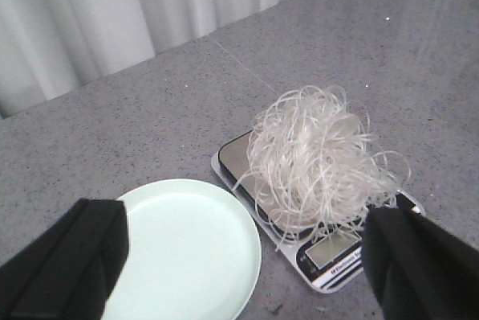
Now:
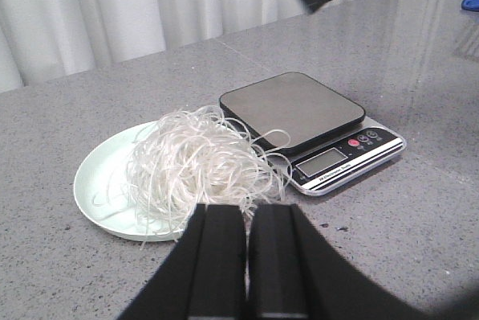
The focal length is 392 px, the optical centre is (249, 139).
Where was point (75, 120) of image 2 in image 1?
[62, 172]
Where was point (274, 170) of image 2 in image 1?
[282, 259]
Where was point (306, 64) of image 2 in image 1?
[312, 77]
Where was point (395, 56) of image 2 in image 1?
[412, 62]
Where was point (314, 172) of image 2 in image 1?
[325, 262]
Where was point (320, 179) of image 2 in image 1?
[332, 272]
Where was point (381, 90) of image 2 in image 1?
[396, 118]
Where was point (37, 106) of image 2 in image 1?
[19, 151]
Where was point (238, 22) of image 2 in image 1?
[234, 9]
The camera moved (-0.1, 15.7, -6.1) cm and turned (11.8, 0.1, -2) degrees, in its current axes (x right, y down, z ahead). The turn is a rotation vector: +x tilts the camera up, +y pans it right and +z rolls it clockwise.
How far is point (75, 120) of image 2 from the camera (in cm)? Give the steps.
In image 1: (62, 172)
Lens distortion: small
Corrected for the turn = (62, 172) rotated by (-11.8, -0.1, 2) degrees = (51, 249)
Parallax in y = 249 - 120 = 129 px
Pixels from centre = 249 - 139 = 110 px
Depth = (focal length * move down - pixels from centre * move ahead) / parallax = (392 * 15.7 - 110 * (-6.1)) / 129 = (6154.4 - (-671)) / 129 = 6825.4 / 129 = 52.9 cm
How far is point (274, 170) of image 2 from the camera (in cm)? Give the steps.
In image 1: (282, 259)
Lens distortion: small
Corrected for the turn = (282, 259) rotated by (-11.8, -0.1, 2) degrees = (278, 356)
Parallax in y = 356 - 170 = 186 px
Pixels from centre = 356 - 139 = 217 px
Depth = (focal length * move down - pixels from centre * move ahead) / parallax = (392 * 15.7 - 217 * (-6.1)) / 186 = (6154.4 - (-1323.7)) / 186 = 7478.1 / 186 = 40.2 cm
